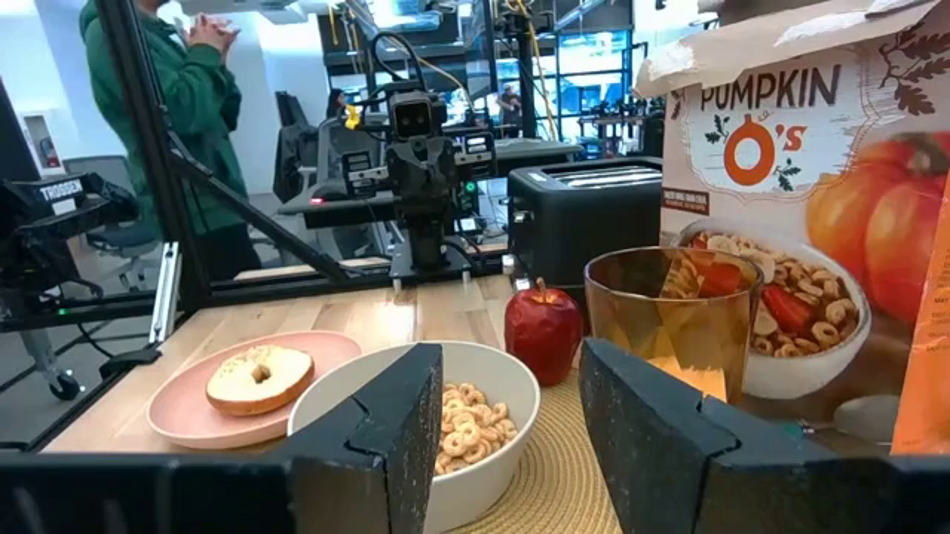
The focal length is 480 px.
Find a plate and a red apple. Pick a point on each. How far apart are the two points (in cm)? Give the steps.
Plate: at (186, 420), depth: about 43.8 cm
Red apple: at (542, 312), depth: about 42.3 cm
Difference in the image plane: about 33.8 cm
Depth difference = 43.8 - 42.3 = 1.5 cm
Distance = sqrt(difference in the image plane^2 + depth difference^2) = sqrt(33.8^2 + 1.5^2) = 33.8 cm
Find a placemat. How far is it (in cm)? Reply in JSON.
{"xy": [555, 499], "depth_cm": 32.2}
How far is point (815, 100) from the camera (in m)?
0.260
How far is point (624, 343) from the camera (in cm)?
30.4
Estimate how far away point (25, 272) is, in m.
0.705
